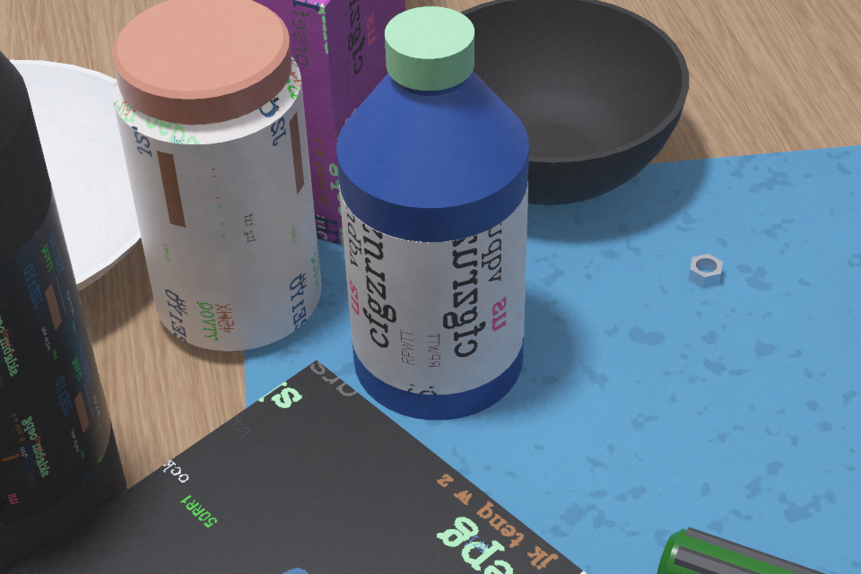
**Which of these is closer to the viewer: the bottle located at (434,226) or the nut located at (705,265)?**
The bottle

**distance from camera to the spot at pixel (726,566)?**
52.5 cm

**What is the Euclidean distance between the bottle located at (434,226) and the spot at pixel (848,239)?**
22.7 cm

**Depth to the spot at pixel (394,296), please.**
56.4 cm

**In this image, is the spot at pixel (848,239) over 100 cm away from the camera? True or false?**
False

